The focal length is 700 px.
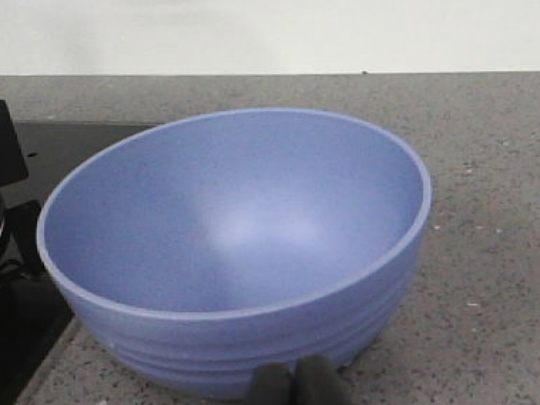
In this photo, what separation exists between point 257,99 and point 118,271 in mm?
262

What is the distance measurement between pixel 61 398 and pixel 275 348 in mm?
119

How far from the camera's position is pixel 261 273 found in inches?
12.77

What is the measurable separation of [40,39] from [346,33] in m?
0.257

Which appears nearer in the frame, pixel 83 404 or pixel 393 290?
pixel 393 290

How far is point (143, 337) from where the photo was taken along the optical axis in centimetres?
21.6

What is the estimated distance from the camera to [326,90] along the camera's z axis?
0.524 meters

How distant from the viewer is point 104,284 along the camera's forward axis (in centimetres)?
28.0

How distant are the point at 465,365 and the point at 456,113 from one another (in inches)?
9.27

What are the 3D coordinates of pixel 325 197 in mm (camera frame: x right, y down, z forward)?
(26, -2, 326)

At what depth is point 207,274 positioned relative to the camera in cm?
32.1

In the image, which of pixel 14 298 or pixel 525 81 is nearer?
pixel 14 298

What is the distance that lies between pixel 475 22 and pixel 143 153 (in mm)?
307

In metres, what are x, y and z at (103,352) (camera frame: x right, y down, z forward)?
(-0.073, 0.066, 0.308)

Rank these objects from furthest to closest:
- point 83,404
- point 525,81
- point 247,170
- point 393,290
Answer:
point 525,81 → point 247,170 → point 83,404 → point 393,290

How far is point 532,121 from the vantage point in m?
0.449

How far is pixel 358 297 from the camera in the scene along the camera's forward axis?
21.7 centimetres

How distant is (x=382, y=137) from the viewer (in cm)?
29.7

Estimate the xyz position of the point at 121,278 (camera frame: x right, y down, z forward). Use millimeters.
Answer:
(-61, 31, 290)

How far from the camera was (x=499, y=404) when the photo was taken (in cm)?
25.8

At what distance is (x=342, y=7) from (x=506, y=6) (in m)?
0.118

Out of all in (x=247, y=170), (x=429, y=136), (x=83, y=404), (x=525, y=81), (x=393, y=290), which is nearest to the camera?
(x=393, y=290)
